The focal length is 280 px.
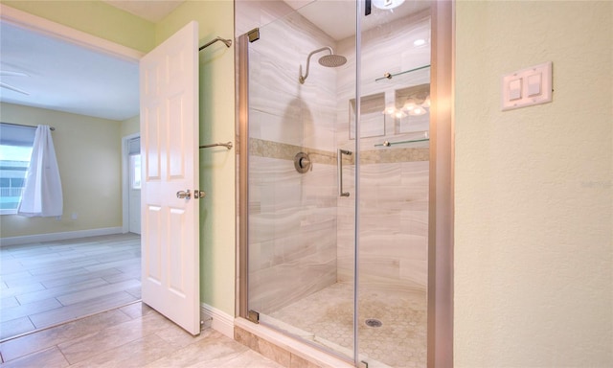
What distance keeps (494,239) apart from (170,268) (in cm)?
194

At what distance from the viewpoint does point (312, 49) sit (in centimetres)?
240

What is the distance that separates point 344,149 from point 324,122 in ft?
0.99

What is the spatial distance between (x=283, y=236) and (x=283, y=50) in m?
1.42

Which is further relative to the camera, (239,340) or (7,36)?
(7,36)

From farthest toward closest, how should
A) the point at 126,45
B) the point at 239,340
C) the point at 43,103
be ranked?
the point at 43,103 > the point at 126,45 > the point at 239,340

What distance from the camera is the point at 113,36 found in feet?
6.95

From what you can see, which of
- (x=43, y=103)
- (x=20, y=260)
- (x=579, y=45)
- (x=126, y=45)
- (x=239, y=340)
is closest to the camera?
(x=579, y=45)

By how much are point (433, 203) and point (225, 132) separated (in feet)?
4.46

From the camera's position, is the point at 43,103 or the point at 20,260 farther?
the point at 43,103

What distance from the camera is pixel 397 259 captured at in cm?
244

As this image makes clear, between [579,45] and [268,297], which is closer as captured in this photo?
[579,45]

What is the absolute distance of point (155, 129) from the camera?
2.13 m

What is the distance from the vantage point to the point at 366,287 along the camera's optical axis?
240 cm

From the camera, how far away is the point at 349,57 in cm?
243

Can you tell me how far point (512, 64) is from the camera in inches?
36.6

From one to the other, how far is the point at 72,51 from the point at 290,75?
237 centimetres

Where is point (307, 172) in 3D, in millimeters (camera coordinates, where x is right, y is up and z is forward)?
(12, 94, 2439)

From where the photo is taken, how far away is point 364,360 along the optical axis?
1.37 meters

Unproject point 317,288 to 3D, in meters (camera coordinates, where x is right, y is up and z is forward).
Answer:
(0.10, -0.91, 2.48)

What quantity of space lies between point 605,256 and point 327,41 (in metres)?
2.29

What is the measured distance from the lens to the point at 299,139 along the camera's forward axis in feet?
7.73

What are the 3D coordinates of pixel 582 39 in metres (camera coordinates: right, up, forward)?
(0.80, 0.42, 0.82)
